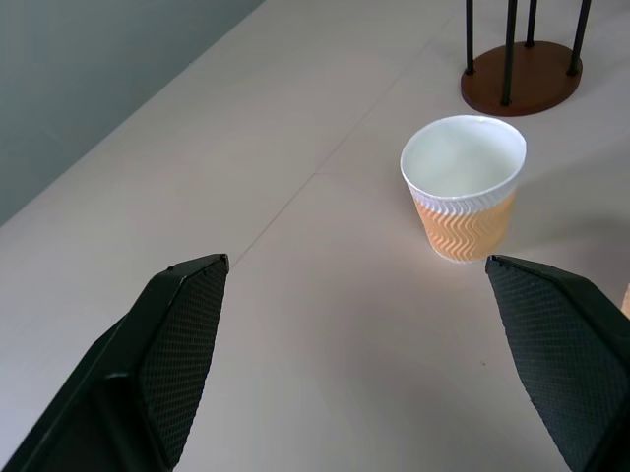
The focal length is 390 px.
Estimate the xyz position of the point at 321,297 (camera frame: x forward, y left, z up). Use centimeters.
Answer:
(31.0, -0.5, -4.8)

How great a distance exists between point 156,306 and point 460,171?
25.6cm

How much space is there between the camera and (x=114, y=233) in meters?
0.455

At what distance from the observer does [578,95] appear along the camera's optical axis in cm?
34.0

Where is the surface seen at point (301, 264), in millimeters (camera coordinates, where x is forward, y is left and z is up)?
(339, 12, -23)

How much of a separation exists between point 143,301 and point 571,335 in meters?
0.078

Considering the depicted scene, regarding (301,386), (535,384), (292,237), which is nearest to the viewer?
(535,384)

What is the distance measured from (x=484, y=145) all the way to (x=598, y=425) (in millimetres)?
225

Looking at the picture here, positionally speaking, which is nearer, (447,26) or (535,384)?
(535,384)

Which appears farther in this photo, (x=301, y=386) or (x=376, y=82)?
(x=376, y=82)

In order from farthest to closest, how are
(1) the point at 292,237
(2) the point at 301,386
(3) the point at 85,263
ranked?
(3) the point at 85,263 > (1) the point at 292,237 > (2) the point at 301,386

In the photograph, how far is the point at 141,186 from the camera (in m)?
0.495

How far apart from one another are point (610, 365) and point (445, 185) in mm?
240

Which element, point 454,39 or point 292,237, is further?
point 454,39

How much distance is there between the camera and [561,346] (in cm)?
7.2

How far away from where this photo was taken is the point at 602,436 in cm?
6.2

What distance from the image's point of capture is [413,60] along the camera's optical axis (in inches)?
17.65

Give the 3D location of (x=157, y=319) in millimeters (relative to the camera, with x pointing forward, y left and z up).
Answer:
(65, 27, -14)

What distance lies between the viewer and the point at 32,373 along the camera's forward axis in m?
0.361

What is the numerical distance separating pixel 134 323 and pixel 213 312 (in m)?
0.029

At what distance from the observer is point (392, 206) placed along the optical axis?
0.341 meters

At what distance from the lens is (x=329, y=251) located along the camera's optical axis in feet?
1.105

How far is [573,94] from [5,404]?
585mm
